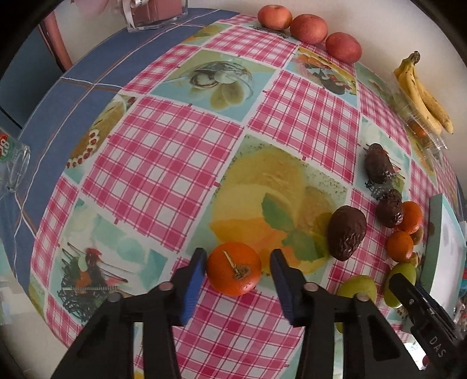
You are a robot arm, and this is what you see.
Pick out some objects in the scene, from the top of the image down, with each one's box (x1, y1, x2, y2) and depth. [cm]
dark wrinkled avocado: [364, 143, 395, 184]; 13.5 cm
dark wrinkled avocado: [327, 206, 367, 261]; 11.6 cm
green pear: [336, 275, 377, 333]; 10.7 cm

